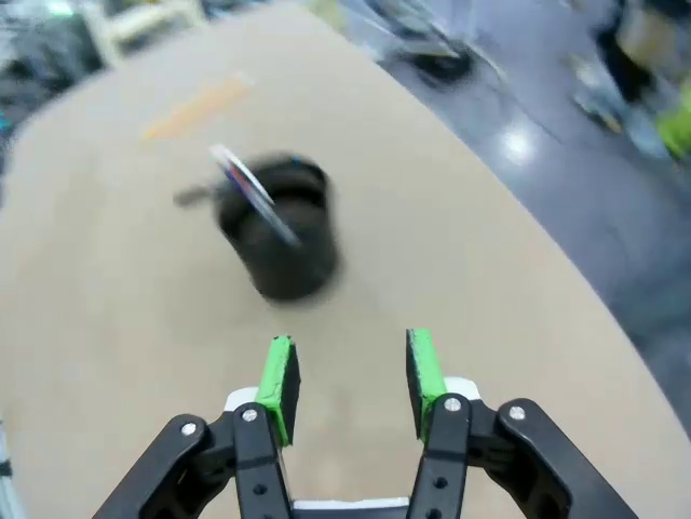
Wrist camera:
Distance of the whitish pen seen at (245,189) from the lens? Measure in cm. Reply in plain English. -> The depth of the whitish pen seen at (245,189) is 24.3 cm.
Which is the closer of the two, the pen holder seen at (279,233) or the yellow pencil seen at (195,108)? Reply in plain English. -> Between the pen holder seen at (279,233) and the yellow pencil seen at (195,108), the one more in the foreground is the pen holder.
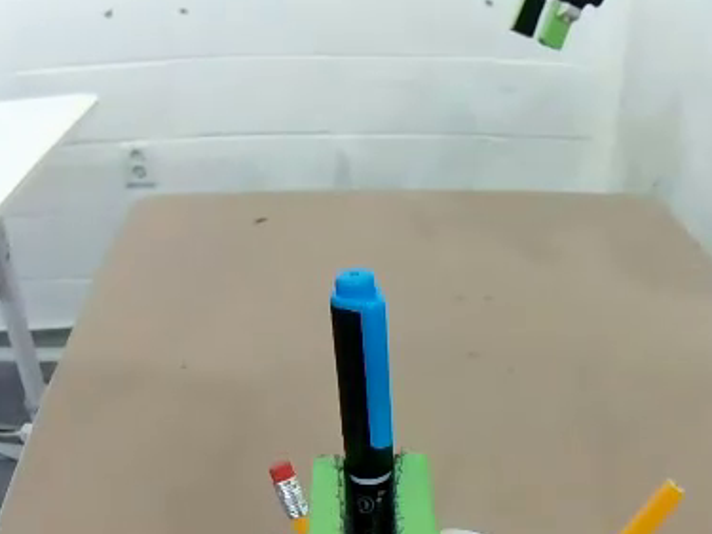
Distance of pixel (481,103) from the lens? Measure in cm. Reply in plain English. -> The depth of pixel (481,103) is 168.1 cm.
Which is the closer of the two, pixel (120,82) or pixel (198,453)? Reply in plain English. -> Between pixel (120,82) and pixel (198,453), the one more in the foreground is pixel (198,453).
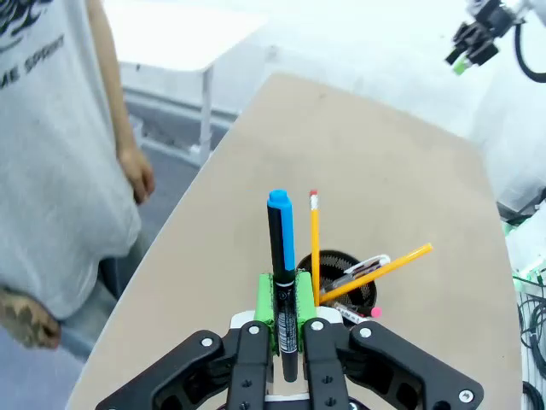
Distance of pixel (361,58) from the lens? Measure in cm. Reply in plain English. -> The depth of pixel (361,58) is 150.5 cm.
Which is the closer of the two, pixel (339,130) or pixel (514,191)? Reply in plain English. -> Between pixel (339,130) and pixel (514,191), the one more in the foreground is pixel (339,130).
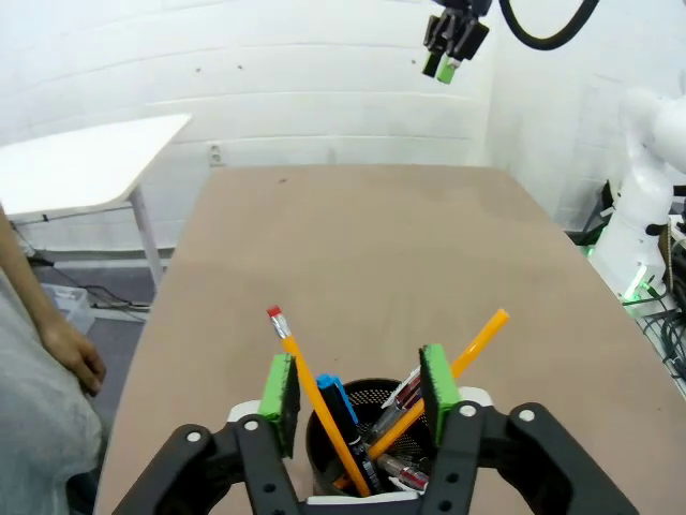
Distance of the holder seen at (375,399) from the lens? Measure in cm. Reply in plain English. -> The depth of the holder seen at (375,399) is 23.8 cm.
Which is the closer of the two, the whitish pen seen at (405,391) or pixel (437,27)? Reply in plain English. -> Between the whitish pen seen at (405,391) and pixel (437,27), the one more in the foreground is the whitish pen seen at (405,391).
